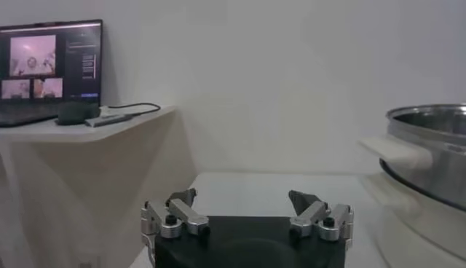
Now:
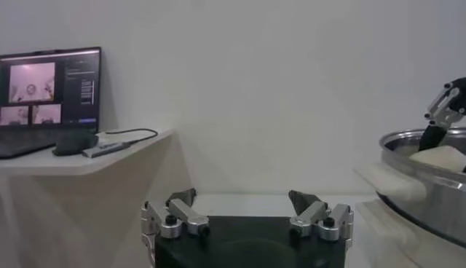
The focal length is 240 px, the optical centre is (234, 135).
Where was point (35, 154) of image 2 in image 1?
[37, 123]
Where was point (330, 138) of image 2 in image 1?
[334, 118]
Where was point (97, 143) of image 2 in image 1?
[99, 115]
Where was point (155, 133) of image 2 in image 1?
[157, 107]
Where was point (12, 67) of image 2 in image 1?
[12, 39]
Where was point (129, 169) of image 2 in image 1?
[132, 145]
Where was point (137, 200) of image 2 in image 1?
[138, 177]
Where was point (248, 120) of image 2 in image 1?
[252, 98]
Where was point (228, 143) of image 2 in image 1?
[231, 120]
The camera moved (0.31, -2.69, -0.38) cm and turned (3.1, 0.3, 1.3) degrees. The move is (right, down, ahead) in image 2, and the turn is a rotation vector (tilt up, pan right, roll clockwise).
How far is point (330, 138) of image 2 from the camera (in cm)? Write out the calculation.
In image 1: (334, 118)
Lens distortion: small
Corrected for the turn = (334, 118) rotated by (-3.1, -0.3, -1.3) degrees = (332, 129)
Disparity in y = 129 - 138 = -9 px, too small to triangulate
Depth ≈ 65.0 cm
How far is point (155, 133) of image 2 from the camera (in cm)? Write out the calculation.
In image 1: (157, 107)
Lens distortion: small
Corrected for the turn = (157, 107) rotated by (-3.1, -0.3, -1.3) degrees = (156, 122)
Disparity in y = 122 - 133 = -11 px
Pixels from centre = 122 - 135 = -13 px
Depth = (focal length × move down - pixels from centre × move ahead) / disparity = (240 × (-2.69) - (-13) × (-0.38)) / (-11) = (-645.6 - 4.94) / (-11) = -650.54 / (-11) = 59.1 cm
